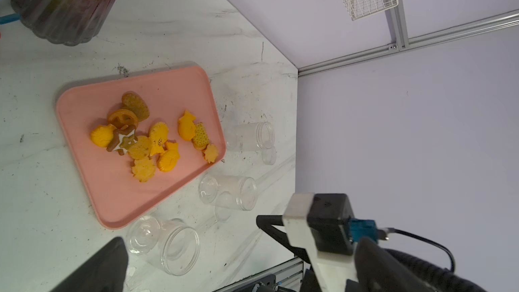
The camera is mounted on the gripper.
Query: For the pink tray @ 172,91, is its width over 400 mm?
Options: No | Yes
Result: No
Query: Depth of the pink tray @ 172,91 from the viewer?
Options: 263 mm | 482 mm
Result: 482 mm
